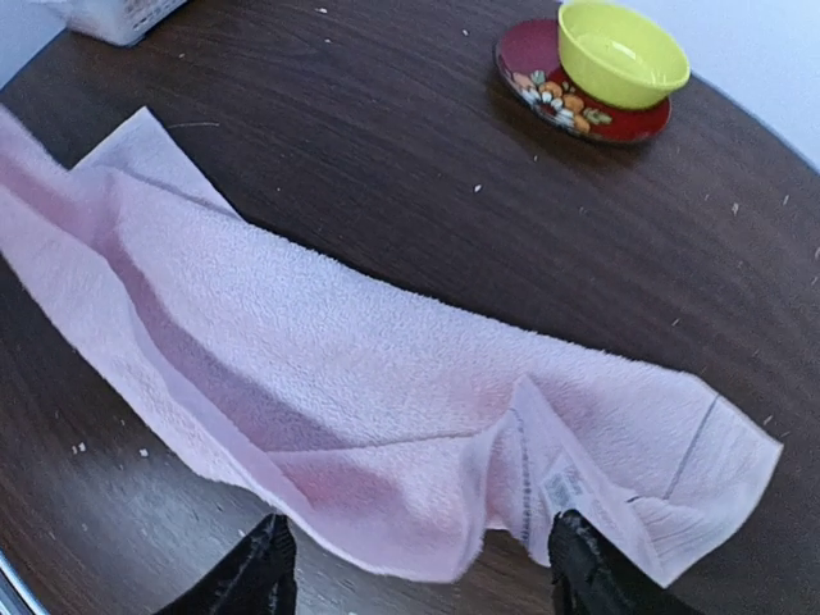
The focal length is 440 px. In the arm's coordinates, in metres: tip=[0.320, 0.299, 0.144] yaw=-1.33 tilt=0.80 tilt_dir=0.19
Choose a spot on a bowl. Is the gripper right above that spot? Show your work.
Bowl: pixel (619, 57)
Where the gripper would land: (411, 504)
Gap right in the image ~ 0.183 m
Gap up in the image ~ 0.327 m
Image right, in the arm's axes = (cos(yaw), sin(yaw)) = (cos(-1.33), sin(-1.33)) = (0.238, -0.971)
Image up, in the arm's axes = (-sin(yaw), cos(yaw)) = (0.971, 0.238)
Move = gap right * image right + gap up * image up = 0.183 * (0.238, -0.971) + 0.327 * (0.971, 0.238) = (0.361, -0.100) m
Target = tip + move = (0.320, 0.299) + (0.361, -0.100) = (0.681, 0.199) m
Distance to move = sqrt(0.361**2 + (-0.100)**2) = 0.375 m
Lined up (within 0.02 m)? 0.375 >= 0.02, so no
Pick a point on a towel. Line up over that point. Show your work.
Towel: pixel (402, 422)
Where the gripper would land: (411, 504)
Gap right in the image ~ -0.003 m
Gap up in the image ~ 0.042 m
Image right, in the arm's axes = (cos(yaw), sin(yaw)) = (cos(-1.33), sin(-1.33)) = (0.238, -0.971)
Image up, in the arm's axes = (-sin(yaw), cos(yaw)) = (0.971, 0.238)
Move = gap right * image right + gap up * image up = -0.003 * (0.238, -0.971) + 0.042 * (0.971, 0.238) = (0.040, 0.013) m
Target = tip + move = (0.320, 0.299) + (0.040, 0.013) = (0.360, 0.312) m
Distance to move = sqrt(0.040**2 + 0.013**2) = 0.042 m
Lined up before moving (within 0.02 m)? 0.042 >= 0.02, so no
